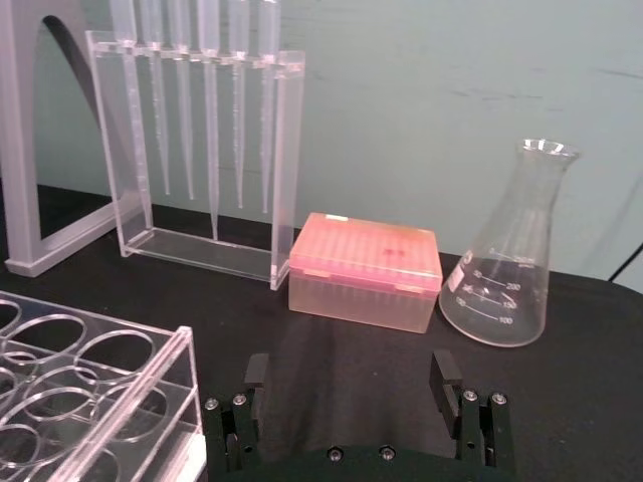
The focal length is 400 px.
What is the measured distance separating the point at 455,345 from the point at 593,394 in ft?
0.337

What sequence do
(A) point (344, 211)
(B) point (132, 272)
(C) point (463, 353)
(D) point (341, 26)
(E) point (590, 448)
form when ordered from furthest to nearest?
(A) point (344, 211)
(D) point (341, 26)
(B) point (132, 272)
(C) point (463, 353)
(E) point (590, 448)

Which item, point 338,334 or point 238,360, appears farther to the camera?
point 338,334

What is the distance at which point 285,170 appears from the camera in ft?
1.056

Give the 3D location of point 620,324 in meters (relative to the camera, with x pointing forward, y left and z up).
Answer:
(0.364, -0.278, -0.077)

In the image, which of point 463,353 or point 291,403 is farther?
point 463,353

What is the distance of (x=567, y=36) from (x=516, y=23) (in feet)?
0.268

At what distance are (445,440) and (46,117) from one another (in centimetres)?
93.5

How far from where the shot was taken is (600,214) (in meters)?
0.739

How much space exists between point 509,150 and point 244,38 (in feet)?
1.837

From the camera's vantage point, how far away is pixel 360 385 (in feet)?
0.911

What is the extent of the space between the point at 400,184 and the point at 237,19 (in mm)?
504

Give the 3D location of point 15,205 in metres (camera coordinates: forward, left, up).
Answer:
(0.314, 0.244, 0.029)

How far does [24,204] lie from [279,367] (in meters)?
0.242

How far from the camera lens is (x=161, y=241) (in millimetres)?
400

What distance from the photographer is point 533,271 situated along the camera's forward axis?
31.1 centimetres

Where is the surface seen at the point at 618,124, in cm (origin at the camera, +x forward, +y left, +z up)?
(65.5, -49.7, 19.7)

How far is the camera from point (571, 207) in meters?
0.736

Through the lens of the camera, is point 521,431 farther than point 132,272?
No

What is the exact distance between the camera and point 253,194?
0.761m

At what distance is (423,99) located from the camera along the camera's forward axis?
0.653 metres

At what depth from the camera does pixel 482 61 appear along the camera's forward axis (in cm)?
62.2

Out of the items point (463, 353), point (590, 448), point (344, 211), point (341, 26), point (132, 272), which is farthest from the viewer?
point (344, 211)
